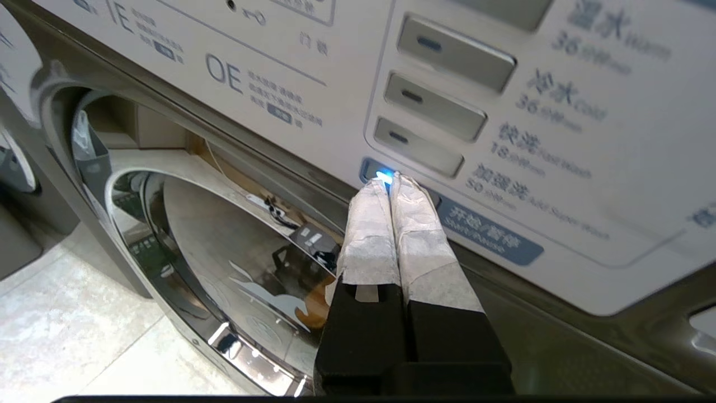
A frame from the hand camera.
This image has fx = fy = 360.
Along the camera's viewing axis, pixel x=563, y=237 is 11.2 centimeters out.
Measured point to point, pixel x=323, y=116 and pixel x=563, y=237 are 8.7 centimeters apart.
Seen from the camera, pixel x=240, y=126 lies at a depth of 15.3 centimeters.
From the viewpoint of this photo, pixel x=395, y=69 is 10.0 centimeters away.
The scene depth at pixel x=433, y=178 is 12.2 centimeters.
In the depth comparison of pixel x=323, y=116 and pixel x=147, y=345, the closer one is pixel x=323, y=116.
Measured point to point, pixel x=395, y=69 and pixel x=240, y=126 are 8.0 centimeters apart.
The distance from the camera to pixel x=169, y=284 is 51.9 centimeters.
